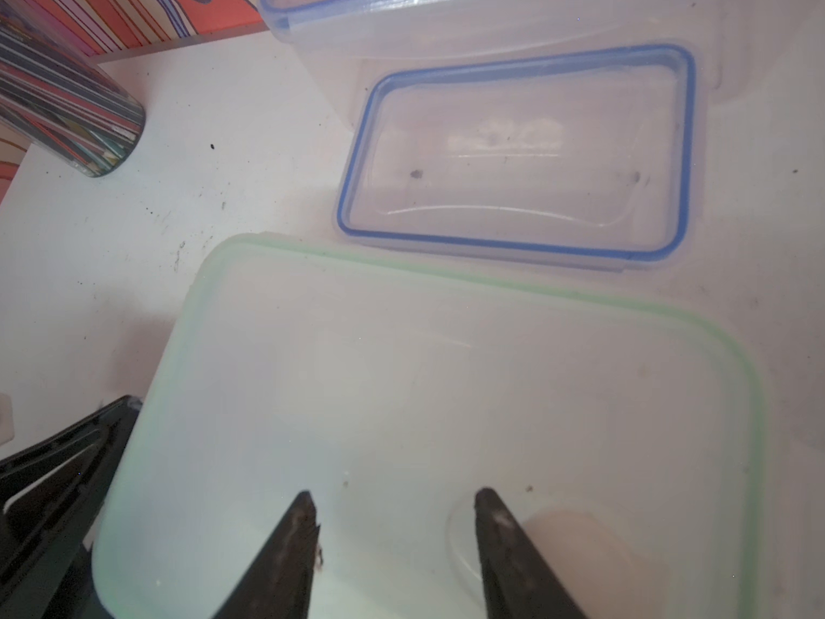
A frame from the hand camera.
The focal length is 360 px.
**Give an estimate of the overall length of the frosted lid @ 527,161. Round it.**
Around 19 cm.

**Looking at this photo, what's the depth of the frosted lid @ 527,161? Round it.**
Around 20 cm.

